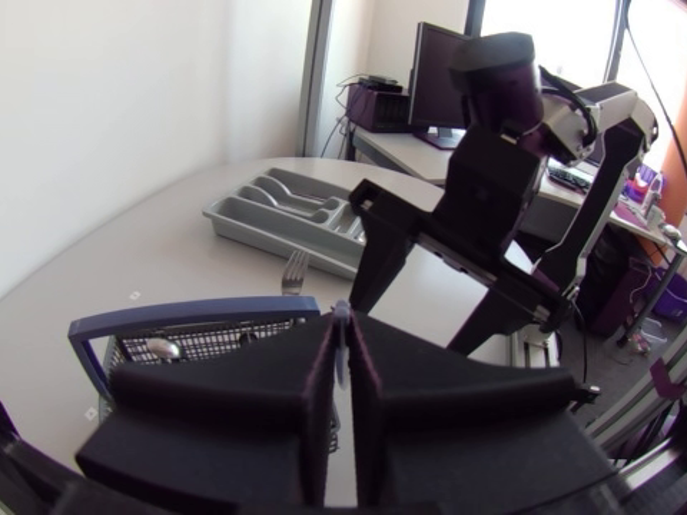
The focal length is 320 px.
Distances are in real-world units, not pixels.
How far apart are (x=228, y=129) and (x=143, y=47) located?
453 mm

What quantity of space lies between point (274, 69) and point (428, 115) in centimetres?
67.4

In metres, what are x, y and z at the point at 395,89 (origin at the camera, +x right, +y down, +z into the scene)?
(0.249, -0.788, 1.368)

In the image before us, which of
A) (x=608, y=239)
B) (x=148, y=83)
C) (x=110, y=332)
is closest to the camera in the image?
(x=110, y=332)

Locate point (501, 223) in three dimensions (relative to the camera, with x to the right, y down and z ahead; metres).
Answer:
(0.090, -0.018, 0.168)

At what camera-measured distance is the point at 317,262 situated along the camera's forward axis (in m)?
0.59

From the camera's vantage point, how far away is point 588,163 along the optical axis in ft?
5.98

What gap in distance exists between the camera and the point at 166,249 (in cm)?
59.0

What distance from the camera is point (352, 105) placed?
57.47 inches

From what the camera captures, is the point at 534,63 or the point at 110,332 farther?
the point at 110,332

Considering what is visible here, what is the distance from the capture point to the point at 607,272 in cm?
144.0

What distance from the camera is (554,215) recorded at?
6.822ft

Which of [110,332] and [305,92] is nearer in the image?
[110,332]

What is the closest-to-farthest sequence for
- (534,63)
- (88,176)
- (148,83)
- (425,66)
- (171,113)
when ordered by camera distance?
(534,63)
(88,176)
(148,83)
(171,113)
(425,66)

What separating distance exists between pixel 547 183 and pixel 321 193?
1143 millimetres

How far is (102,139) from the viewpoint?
54.8cm

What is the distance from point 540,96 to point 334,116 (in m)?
1.54

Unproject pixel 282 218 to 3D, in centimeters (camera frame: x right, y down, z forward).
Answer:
(-12.5, -8.0, 65.2)

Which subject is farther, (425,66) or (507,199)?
(425,66)

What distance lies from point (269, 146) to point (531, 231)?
2022 mm

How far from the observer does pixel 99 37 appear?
412mm

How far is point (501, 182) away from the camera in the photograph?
15.1cm

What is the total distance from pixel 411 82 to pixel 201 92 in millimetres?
830
